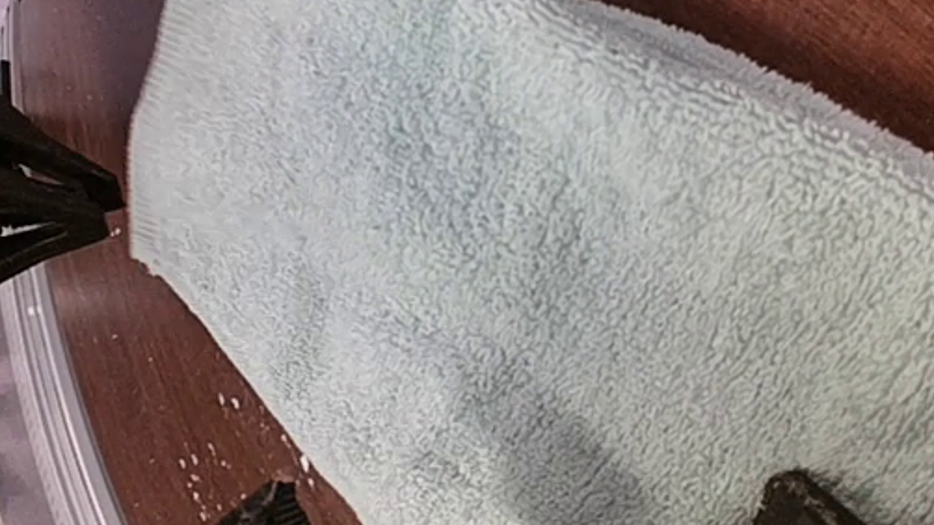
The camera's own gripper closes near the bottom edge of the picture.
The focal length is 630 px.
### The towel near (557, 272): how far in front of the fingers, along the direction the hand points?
Around 30 mm.

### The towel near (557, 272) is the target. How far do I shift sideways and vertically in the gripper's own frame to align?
Right by 4 mm; up by 29 mm.

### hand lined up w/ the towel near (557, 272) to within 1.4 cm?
Nope.

